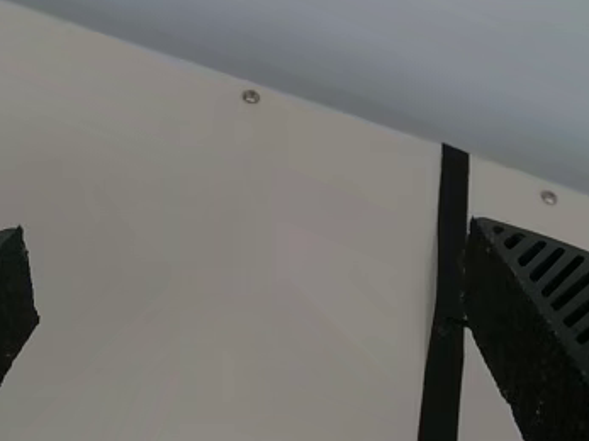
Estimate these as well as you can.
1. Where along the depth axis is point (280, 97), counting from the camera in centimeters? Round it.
about 54 centimetres
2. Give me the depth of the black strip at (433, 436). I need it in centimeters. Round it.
about 39 centimetres
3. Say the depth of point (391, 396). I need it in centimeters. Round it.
about 40 centimetres
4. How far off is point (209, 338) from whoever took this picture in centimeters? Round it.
about 40 centimetres
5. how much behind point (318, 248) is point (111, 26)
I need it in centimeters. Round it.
about 13 centimetres
